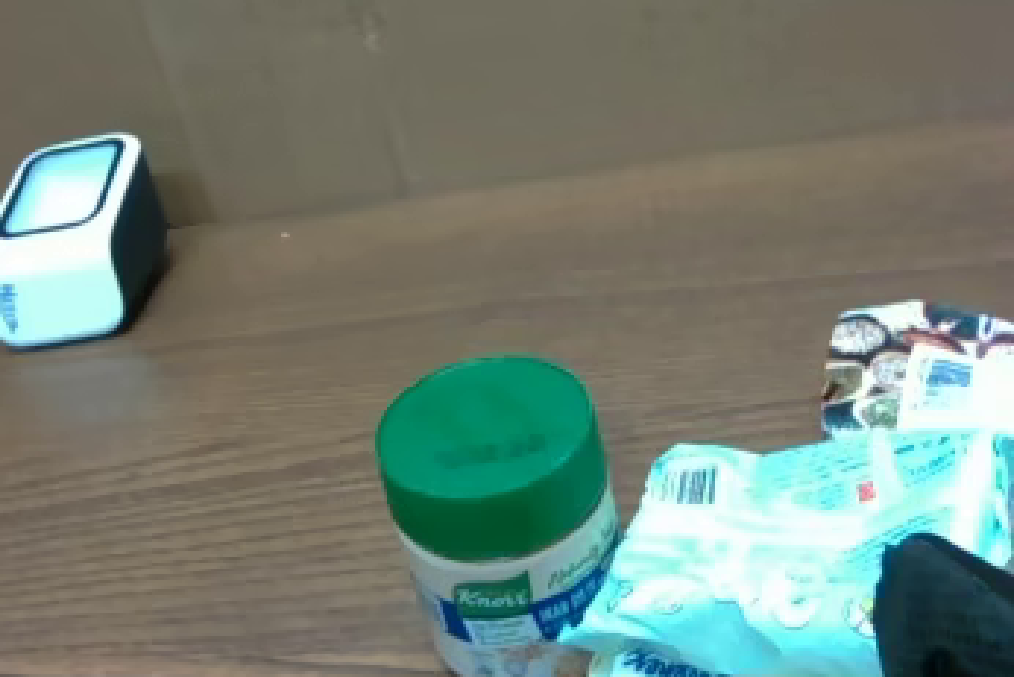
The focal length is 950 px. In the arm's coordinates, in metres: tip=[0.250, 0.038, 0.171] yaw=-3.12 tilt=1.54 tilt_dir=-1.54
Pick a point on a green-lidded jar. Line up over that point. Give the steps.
Green-lidded jar: at (487, 444)
Where the gripper would land: below the picture
Offset right in the picture: about -0.006 m
Offset up in the picture: about 0.145 m
Picture right, in the arm's axes = (cos(yaw), sin(yaw)) = (cos(-3.12), sin(-3.12)) = (-1.000, -0.022)
Picture up, in the arm's axes = (-sin(yaw), cos(yaw)) = (0.022, -1.000)
Move = offset right * picture right + offset up * picture up = -0.006 * (-1.000, -0.022) + 0.145 * (0.022, -1.000) = (0.009, -0.145) m
New position = tip + move = (0.250, 0.038) + (0.009, -0.145) = (0.259, -0.107) m
Length of the move = sqrt(0.009^2 + (-0.145)^2) = 0.145 m
Lined up already (within 0.02 m)? 0.145 >= 0.02, so no
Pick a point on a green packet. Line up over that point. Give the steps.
Green packet: at (763, 528)
Where the gripper would land: below the picture
Offset right in the picture: about 0.063 m
Offset up in the picture: about 0.125 m
Picture right, in the arm's axes = (cos(yaw), sin(yaw)) = (cos(-3.12), sin(-3.12)) = (-1.000, -0.022)
Picture up, in the arm's axes = (-sin(yaw), cos(yaw)) = (0.022, -1.000)
Move = offset right * picture right + offset up * picture up = 0.063 * (-1.000, -0.022) + 0.125 * (0.022, -1.000) = (-0.060, -0.126) m
New position = tip + move = (0.250, 0.038) + (-0.060, -0.126) = (0.190, -0.088) m
Length of the move = sqrt((-0.060)^2 + (-0.126)^2) = 0.140 m
Lined up already (within 0.02 m)? 0.140 >= 0.02, so no
